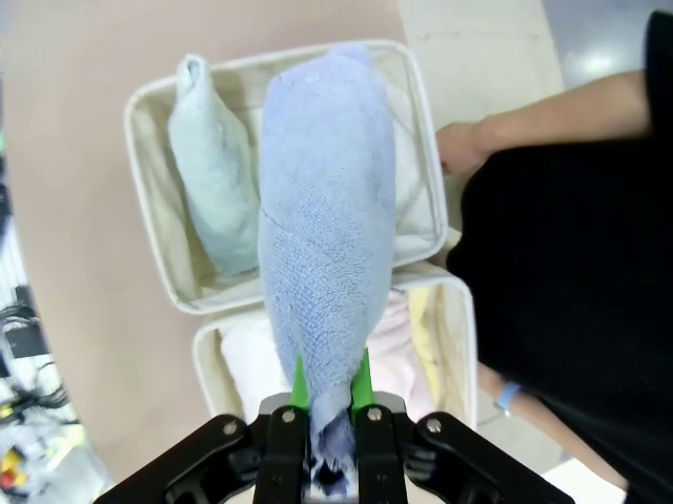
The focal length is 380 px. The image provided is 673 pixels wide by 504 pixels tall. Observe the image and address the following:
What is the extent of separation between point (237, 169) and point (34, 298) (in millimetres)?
398

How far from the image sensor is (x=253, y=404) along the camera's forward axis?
410 mm

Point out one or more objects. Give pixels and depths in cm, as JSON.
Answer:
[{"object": "blue towel", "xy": [321, 231], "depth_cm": 14.5}, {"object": "pale teal cone towel", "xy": [216, 189], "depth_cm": 32.4}]

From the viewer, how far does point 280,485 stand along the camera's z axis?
0.075 m

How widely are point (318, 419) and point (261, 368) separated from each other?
307 mm

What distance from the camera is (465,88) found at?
131.7cm

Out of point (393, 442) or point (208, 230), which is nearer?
point (393, 442)

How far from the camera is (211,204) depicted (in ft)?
1.113

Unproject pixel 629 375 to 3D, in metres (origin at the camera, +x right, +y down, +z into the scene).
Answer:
(0.253, 0.100, 0.250)

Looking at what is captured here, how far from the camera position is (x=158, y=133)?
334 mm

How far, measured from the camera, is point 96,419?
48.1 centimetres

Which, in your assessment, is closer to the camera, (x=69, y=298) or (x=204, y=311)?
(x=204, y=311)

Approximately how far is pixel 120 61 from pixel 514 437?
7.202 ft

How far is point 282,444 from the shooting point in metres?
0.089

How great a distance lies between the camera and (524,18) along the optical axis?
1284 mm

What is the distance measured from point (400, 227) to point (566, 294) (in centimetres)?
20.0

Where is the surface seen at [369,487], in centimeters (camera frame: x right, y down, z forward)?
(0.7, 5.0, 7.4)

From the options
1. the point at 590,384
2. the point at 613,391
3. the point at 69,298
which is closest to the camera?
the point at 613,391
